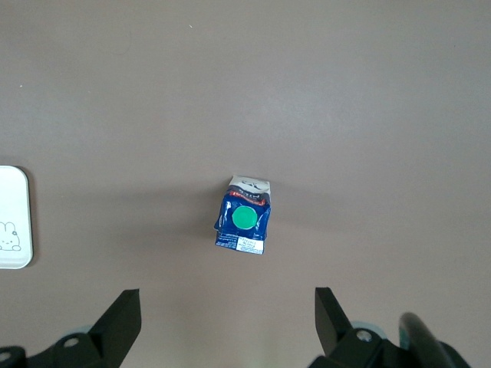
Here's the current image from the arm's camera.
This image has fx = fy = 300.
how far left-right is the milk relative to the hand right 1.1 centimetres
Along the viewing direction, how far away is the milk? 41.1 centimetres
